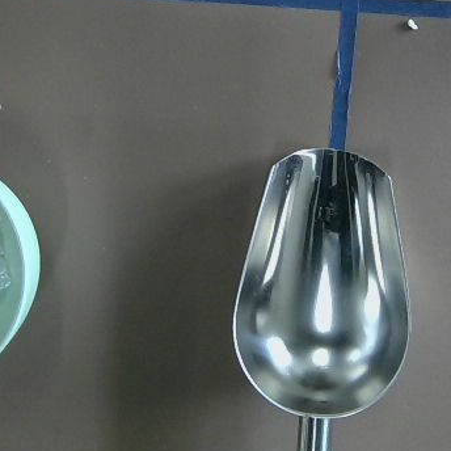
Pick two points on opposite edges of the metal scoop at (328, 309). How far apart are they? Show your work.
True size ≈ 9.7 cm
Endpoints: (235, 309), (408, 309)
Apparent size = 408 - 235 = 173 px
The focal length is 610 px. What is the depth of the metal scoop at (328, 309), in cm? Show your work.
Depth = focal length × true size / apparent size = 610 × 9.7 / 173 = 34.2 cm
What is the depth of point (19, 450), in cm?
38.9
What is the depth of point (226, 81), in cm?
37.4
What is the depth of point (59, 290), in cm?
38.6
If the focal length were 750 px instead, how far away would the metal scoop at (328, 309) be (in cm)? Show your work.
Depth = focal length × true size / apparent size = 750 × 9.7 / 173 = 42.1 cm
